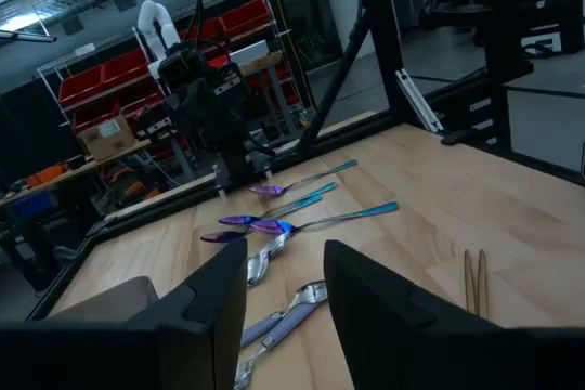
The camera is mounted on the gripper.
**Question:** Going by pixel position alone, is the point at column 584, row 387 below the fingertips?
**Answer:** yes

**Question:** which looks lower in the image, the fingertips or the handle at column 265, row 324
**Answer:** the handle at column 265, row 324

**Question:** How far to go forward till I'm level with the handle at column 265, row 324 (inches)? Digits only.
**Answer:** 7.7

